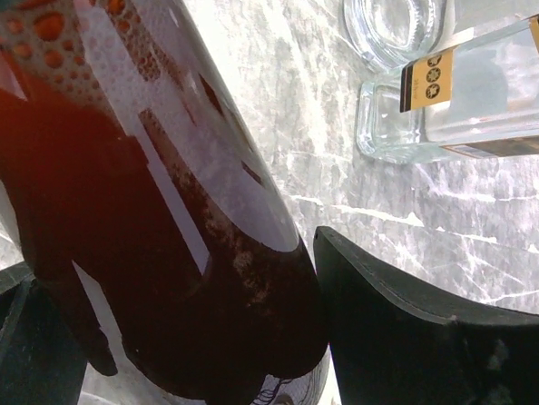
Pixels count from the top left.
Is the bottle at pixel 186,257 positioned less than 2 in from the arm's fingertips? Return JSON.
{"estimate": false}

